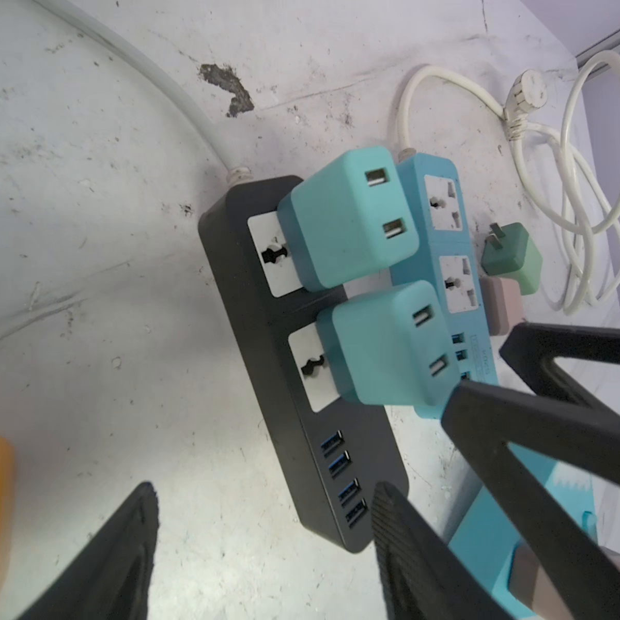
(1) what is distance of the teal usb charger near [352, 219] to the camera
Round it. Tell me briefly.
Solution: 0.12 metres from the camera.
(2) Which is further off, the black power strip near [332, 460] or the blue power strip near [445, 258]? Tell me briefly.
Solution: The blue power strip is further away.
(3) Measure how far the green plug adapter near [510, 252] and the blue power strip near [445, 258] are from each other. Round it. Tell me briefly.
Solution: Somewhere around 0.11 metres.
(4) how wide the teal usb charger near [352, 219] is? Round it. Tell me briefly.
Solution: I'd estimate 0.05 metres.
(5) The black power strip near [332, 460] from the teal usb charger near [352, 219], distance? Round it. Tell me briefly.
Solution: Somewhere around 0.10 metres.
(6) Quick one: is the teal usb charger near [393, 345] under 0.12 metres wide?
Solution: yep
